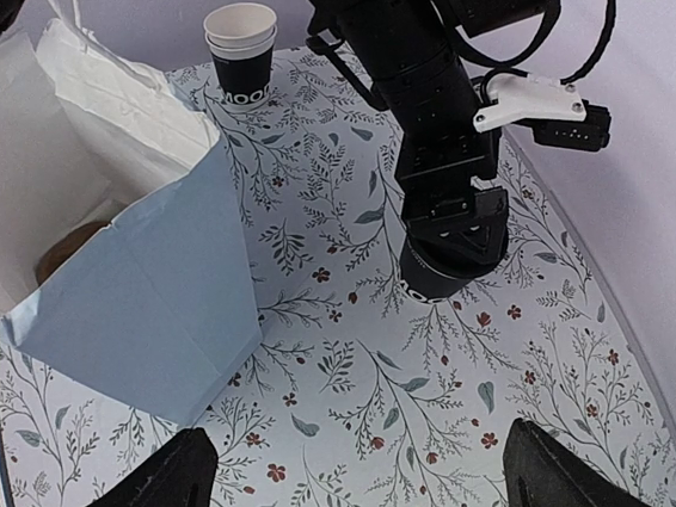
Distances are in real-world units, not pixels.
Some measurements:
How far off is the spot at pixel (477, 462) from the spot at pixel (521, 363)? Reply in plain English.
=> Estimated: 11.4 centimeters.
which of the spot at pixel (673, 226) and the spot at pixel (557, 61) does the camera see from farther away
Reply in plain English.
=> I think the spot at pixel (557, 61).
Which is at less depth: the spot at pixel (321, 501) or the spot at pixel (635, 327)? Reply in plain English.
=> The spot at pixel (321, 501) is the nearer one.
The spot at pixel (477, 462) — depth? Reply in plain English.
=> Approximately 33.4 centimeters.
